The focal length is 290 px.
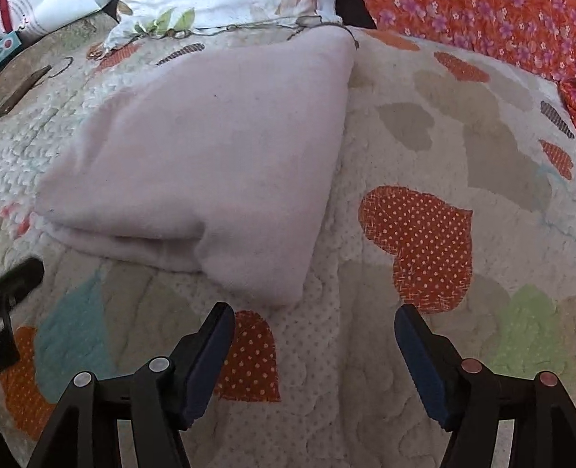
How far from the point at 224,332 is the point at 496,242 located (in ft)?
0.616

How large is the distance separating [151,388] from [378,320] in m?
0.114

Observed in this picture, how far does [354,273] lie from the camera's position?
155 millimetres

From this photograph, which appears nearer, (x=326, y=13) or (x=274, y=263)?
(x=274, y=263)

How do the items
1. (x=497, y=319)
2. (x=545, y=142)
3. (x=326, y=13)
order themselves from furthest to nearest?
1. (x=326, y=13)
2. (x=545, y=142)
3. (x=497, y=319)

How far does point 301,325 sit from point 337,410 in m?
0.047

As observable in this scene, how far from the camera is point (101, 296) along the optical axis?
0.146m

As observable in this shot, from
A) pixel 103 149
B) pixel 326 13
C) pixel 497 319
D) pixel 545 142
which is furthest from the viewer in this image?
pixel 326 13

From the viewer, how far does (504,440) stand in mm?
92

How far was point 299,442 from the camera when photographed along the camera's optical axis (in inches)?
4.16

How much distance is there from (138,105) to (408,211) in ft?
0.713

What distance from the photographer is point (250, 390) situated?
120 millimetres

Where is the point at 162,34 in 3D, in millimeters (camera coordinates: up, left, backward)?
(339, 226, -373)

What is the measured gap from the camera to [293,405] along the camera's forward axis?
0.381 ft

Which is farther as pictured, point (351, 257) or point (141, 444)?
point (351, 257)

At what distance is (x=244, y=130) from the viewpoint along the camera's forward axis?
14.5 centimetres

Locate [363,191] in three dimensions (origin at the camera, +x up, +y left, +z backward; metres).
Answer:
(0.029, -0.051, -0.189)

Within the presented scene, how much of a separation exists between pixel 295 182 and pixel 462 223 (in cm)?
12.9

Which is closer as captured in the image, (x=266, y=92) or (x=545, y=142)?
(x=266, y=92)

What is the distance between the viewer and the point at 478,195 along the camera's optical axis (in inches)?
7.52

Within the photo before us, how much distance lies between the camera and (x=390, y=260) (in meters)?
0.160

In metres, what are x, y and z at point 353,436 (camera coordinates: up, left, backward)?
(-0.094, -0.028, -0.106)

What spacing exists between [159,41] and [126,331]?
45.5 centimetres
